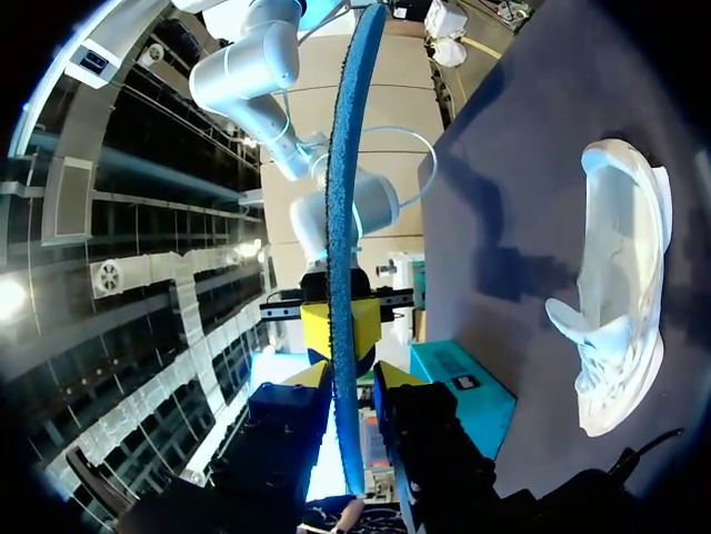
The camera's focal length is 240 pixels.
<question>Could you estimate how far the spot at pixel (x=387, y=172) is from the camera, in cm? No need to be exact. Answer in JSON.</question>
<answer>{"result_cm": 201}</answer>
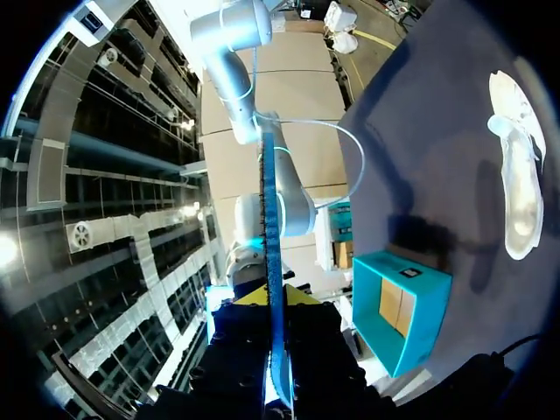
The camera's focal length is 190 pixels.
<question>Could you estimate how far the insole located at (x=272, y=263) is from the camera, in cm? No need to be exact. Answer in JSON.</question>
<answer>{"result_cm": 8}</answer>
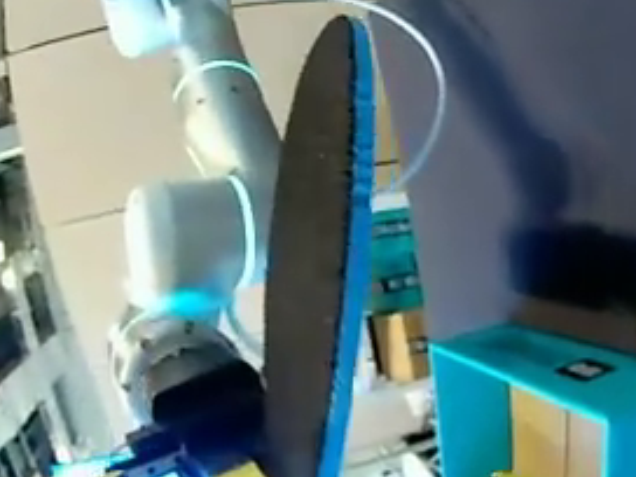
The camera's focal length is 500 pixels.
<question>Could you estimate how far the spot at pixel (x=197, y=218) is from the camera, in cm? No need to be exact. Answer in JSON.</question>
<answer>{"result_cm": 37}</answer>
